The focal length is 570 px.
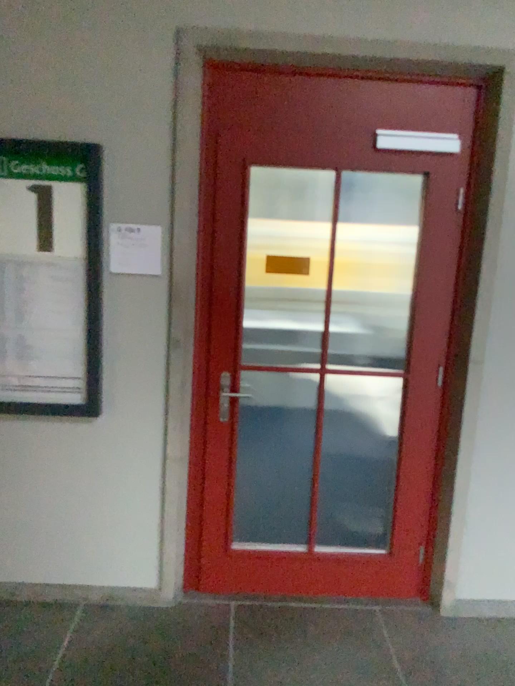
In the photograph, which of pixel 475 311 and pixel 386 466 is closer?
pixel 475 311

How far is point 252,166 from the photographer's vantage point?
237cm

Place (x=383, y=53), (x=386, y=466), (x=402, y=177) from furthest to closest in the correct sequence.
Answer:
(x=386, y=466) > (x=402, y=177) > (x=383, y=53)

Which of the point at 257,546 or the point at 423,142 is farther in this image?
the point at 257,546

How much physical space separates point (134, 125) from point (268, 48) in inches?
24.0

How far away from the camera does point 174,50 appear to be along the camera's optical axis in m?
2.22

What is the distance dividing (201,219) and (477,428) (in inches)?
59.1

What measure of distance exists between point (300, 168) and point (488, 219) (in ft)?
2.68

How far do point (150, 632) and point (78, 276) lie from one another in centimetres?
152

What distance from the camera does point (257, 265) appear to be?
8.00ft

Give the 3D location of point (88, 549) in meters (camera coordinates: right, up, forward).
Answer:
(-0.76, -0.97, 2.56)

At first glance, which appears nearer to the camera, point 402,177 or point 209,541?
point 402,177

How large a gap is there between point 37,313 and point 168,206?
28.2 inches

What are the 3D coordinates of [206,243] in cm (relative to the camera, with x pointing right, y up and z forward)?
(-21, 39, 242)

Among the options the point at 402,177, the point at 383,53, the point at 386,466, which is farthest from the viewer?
the point at 386,466

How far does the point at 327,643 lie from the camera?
2385mm

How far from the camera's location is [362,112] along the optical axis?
2369 millimetres

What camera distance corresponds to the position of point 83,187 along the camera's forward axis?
2268 mm

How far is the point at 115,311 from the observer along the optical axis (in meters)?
2.40

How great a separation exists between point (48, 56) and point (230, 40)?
0.72 m

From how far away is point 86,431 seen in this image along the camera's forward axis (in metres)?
2.48

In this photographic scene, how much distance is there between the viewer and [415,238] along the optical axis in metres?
2.43

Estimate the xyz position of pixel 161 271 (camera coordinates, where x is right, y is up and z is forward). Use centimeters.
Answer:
(-40, 27, 236)
